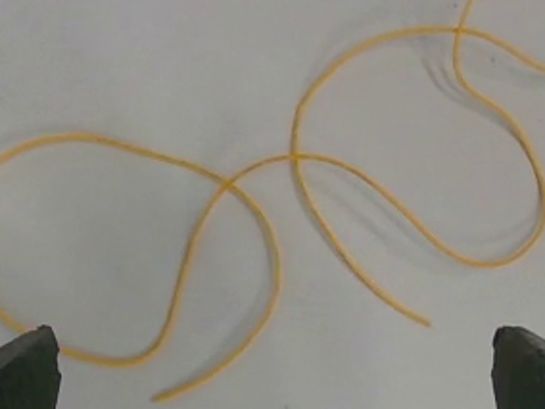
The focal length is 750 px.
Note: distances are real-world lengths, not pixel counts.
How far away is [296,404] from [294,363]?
0.017 meters

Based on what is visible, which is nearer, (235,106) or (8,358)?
(8,358)

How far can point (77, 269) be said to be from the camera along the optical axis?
30.4 centimetres

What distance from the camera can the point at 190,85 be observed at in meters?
0.319

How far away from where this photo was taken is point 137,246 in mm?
307

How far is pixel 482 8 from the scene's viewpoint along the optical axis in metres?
0.336

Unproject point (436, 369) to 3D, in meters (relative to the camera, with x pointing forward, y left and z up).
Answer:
(0.312, -0.069, -0.070)

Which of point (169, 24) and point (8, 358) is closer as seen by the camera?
point (8, 358)

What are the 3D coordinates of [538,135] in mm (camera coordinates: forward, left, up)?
(331, -117, 30)

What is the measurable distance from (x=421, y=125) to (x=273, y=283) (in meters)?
0.093

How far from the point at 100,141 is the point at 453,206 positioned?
15.1 centimetres

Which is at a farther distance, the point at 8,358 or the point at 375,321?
the point at 375,321

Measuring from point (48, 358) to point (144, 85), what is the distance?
0.613 ft

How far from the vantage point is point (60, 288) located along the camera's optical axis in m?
0.302

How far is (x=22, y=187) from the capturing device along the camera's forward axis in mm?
306

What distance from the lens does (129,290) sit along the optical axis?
0.999ft

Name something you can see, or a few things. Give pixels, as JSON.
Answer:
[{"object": "yellow cable", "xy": [229, 183]}]

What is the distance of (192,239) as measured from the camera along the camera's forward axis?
30.9 centimetres
